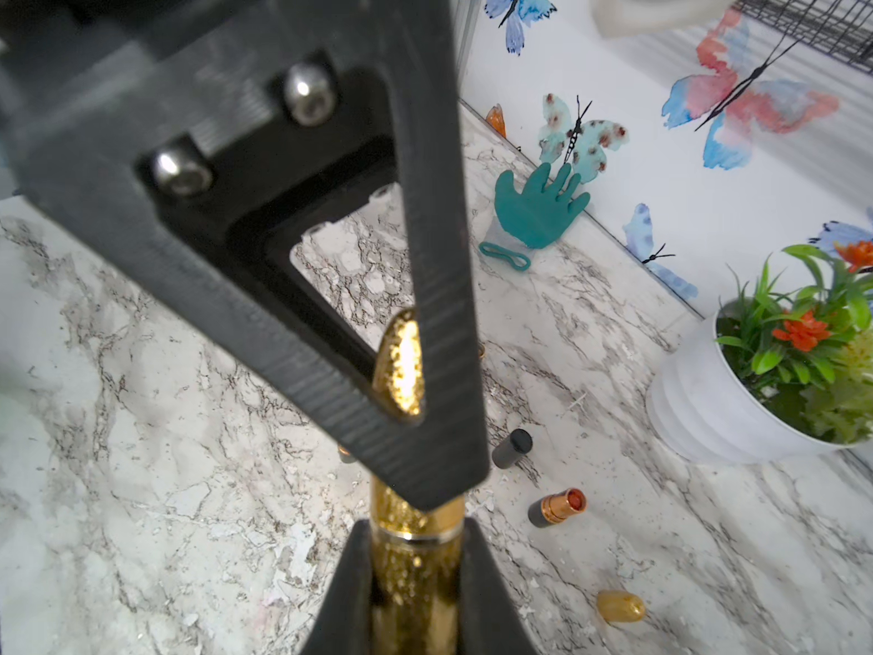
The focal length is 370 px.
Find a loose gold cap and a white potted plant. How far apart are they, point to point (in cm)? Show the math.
Loose gold cap: at (620, 607), depth ≈ 27.5 cm
White potted plant: at (734, 404), depth ≈ 29.0 cm
Difference in the image plane ≈ 16.8 cm
Depth difference = 29.0 - 27.5 = 1.5 cm
Straight-line distance = sqrt(difference in the image plane^2 + depth difference^2) = sqrt(16.8^2 + 1.5^2) = 16.9 cm
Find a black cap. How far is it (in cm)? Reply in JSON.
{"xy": [512, 448], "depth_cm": 30.8}
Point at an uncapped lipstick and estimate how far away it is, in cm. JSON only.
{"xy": [556, 508], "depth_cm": 28.0}
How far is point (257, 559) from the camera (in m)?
0.28
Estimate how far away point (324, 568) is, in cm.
28.1
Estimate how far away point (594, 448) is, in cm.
36.4
